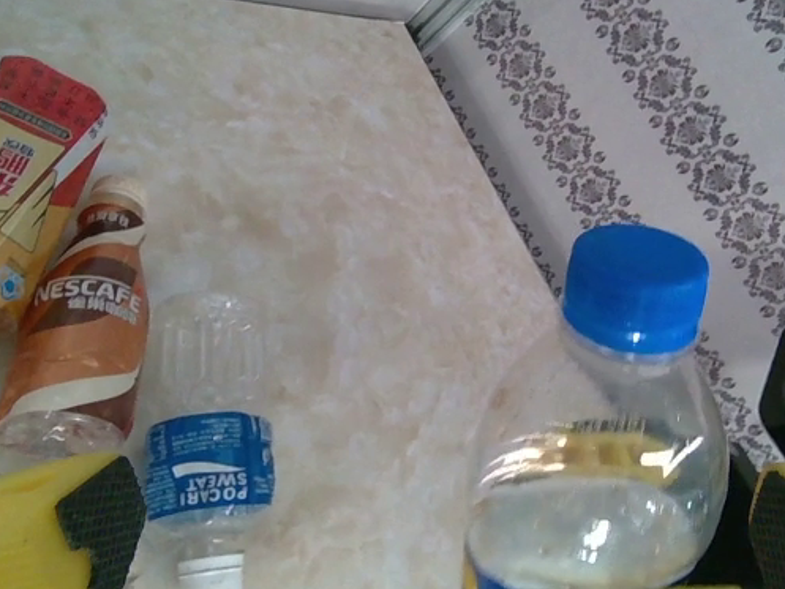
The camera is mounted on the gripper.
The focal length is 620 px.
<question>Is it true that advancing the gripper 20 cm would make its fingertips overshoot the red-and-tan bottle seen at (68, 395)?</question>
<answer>yes</answer>
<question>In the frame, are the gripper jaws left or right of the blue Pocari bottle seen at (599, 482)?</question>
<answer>left</answer>
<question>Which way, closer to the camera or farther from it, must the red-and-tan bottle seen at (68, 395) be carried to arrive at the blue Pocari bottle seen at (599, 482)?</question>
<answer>closer</answer>
